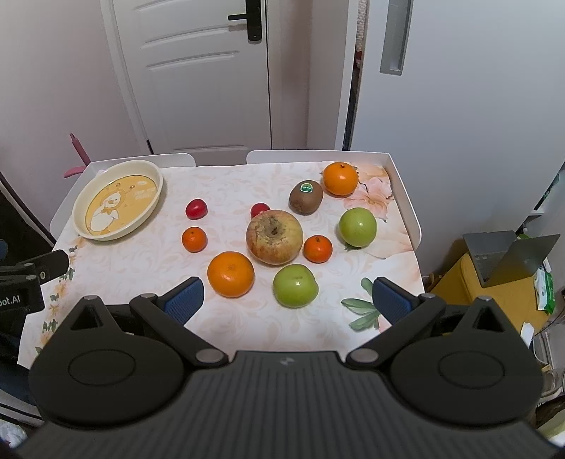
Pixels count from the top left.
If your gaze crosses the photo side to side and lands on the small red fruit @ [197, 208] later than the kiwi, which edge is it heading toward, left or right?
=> Left
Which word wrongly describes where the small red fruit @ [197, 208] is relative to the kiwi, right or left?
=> Right
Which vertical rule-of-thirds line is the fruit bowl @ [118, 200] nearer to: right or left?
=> Left
